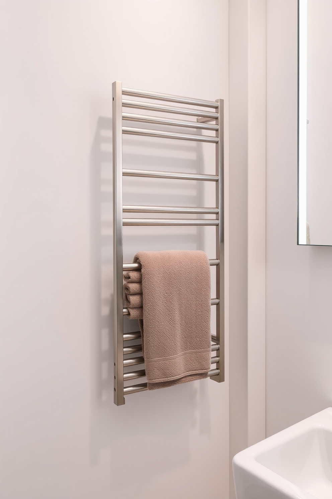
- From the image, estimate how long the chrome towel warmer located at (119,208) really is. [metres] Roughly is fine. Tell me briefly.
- Looks like 1.0 meters.
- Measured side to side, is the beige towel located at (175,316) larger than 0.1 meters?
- yes
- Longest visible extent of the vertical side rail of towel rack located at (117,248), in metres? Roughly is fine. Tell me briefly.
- I'd guess 1.0 meters.
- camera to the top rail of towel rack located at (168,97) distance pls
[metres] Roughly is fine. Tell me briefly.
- Looks like 1.8 meters.
